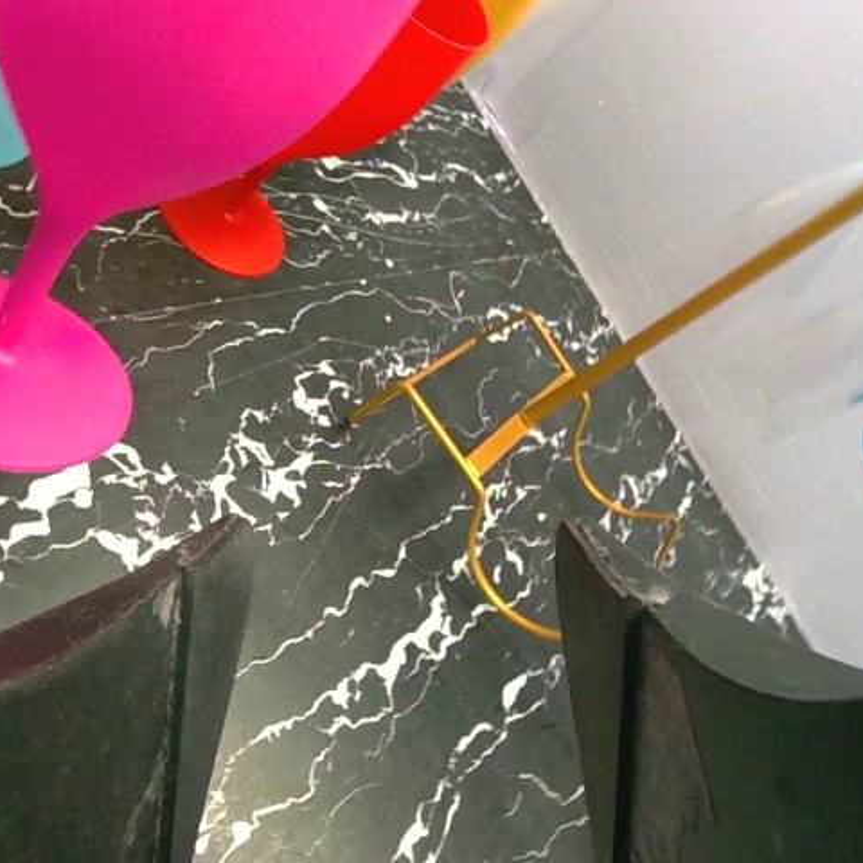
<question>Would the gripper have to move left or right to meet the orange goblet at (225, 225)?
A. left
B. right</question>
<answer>A</answer>
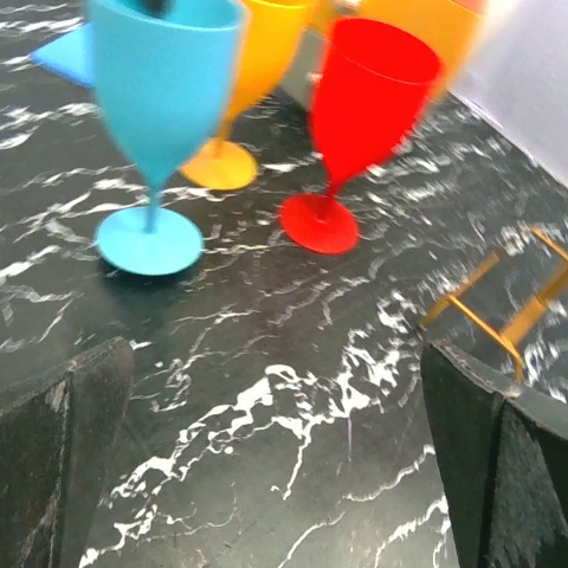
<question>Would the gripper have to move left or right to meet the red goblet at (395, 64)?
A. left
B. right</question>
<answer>B</answer>
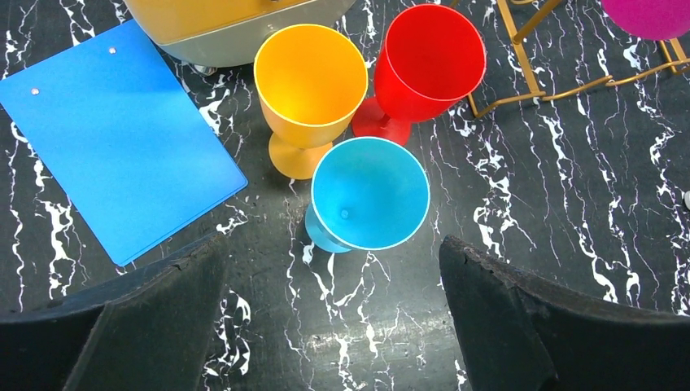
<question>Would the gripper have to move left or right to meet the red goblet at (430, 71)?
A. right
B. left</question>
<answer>A</answer>
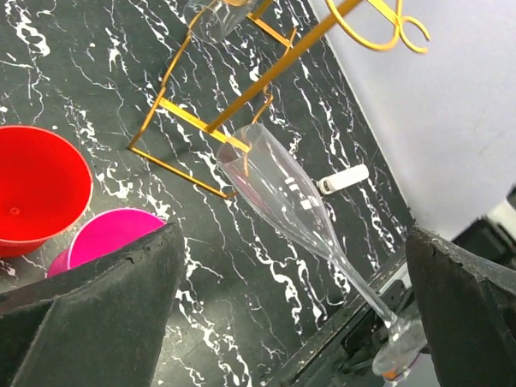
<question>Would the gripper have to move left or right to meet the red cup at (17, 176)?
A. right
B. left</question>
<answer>B</answer>
